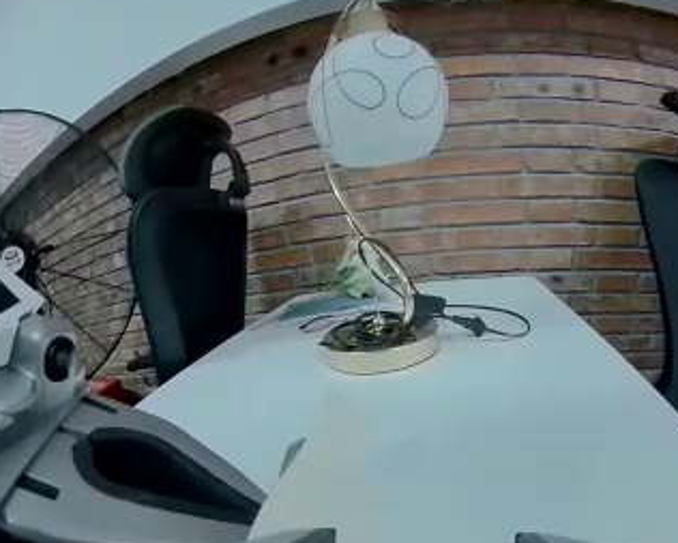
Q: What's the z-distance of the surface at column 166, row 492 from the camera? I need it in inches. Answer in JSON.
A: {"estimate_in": 4.8}
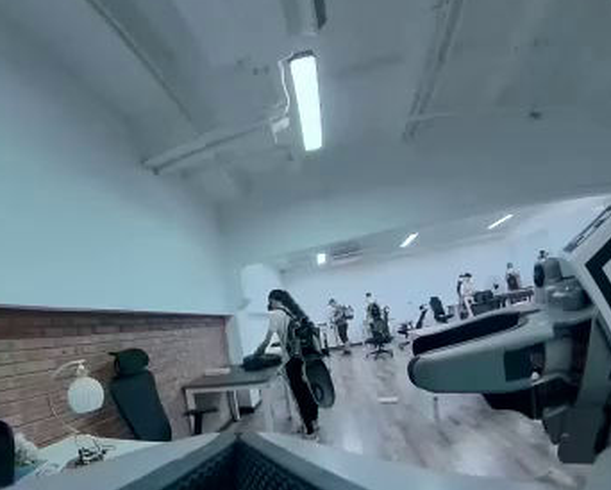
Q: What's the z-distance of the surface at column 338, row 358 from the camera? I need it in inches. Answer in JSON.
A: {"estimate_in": 215.2}
